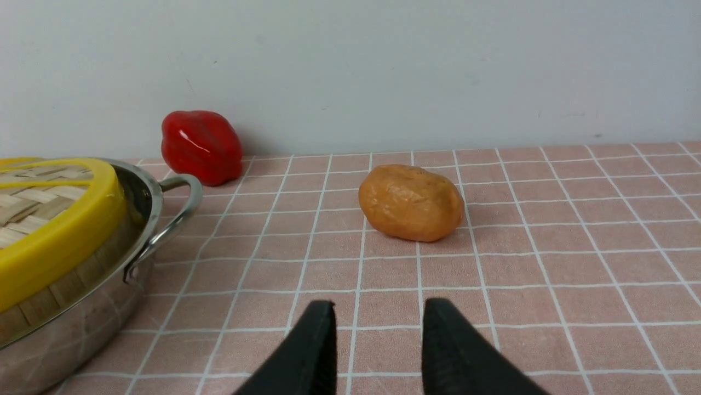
Query: Give me the longest visible dimension of the potato. Roughly is fine. Use a full sentence.
Result: The span of the potato along its longest direction is 89 millimetres.
Query: What depth would a depth sensor at the camera report for the lid at (62, 193)? Roughly is fine. Use a full sentence.
Result: The lid at (62, 193) sits 347 millimetres from the camera.
Query: Hey, how wide's the potato? Roughly is fine. Use a full sentence.
Result: The real width of the potato is roughly 61 millimetres.
